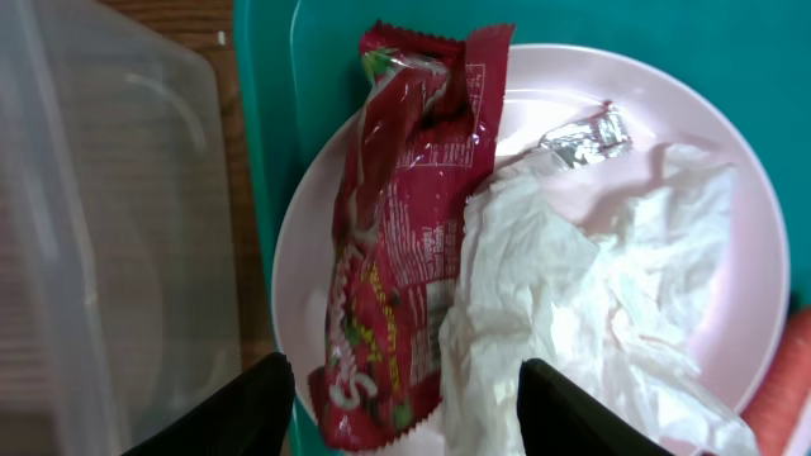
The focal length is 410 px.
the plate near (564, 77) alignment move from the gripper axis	right 5.5 centimeters, up 5.7 centimeters
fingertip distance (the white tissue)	9.5 centimeters
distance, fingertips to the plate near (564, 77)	11.2 centimeters
